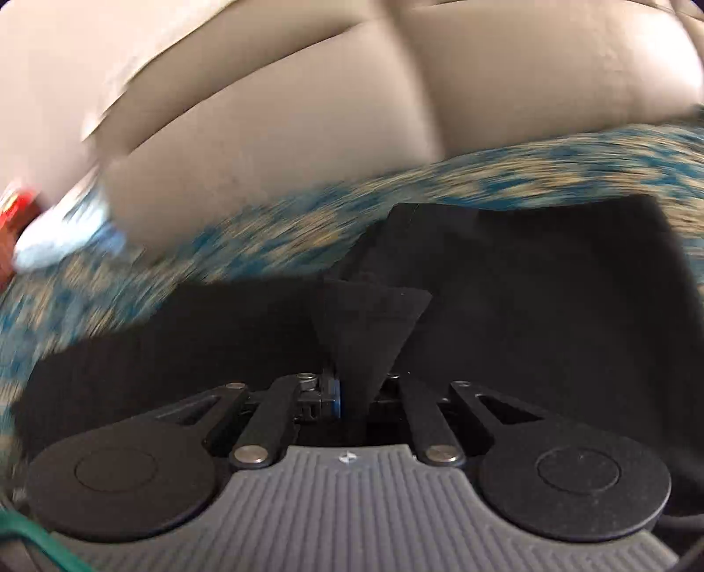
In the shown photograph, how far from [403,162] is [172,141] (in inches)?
16.16

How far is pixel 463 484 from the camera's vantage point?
4.6cm

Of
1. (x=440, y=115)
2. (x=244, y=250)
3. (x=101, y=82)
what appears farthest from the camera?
(x=101, y=82)

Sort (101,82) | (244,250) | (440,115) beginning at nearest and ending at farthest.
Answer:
(244,250) < (440,115) < (101,82)

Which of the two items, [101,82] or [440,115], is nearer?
[440,115]

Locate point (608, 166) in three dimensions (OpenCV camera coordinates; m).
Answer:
(0.248, -0.106, 0.226)

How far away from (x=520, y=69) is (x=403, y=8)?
21.4 centimetres

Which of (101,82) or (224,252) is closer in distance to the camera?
(224,252)

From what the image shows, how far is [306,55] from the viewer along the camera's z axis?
17.10 inches

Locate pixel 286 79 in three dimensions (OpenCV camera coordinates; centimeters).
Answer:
(-9.8, -31.2, 44.2)

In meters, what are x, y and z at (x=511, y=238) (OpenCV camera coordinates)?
(0.104, -0.025, 0.189)

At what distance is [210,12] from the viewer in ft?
1.340

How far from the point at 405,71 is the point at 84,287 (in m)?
0.696

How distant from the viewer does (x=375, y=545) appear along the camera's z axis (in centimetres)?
3.5

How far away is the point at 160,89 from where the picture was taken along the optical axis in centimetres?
48.3

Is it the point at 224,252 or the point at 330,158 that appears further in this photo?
the point at 330,158

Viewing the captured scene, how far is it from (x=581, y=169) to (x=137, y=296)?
2.021ft

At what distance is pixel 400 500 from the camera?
0.145 feet

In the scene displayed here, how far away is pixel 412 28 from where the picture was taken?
0.402m

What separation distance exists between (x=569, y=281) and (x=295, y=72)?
0.479 meters

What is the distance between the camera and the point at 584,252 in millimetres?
158

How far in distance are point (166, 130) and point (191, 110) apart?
0.069 m

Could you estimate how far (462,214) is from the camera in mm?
219
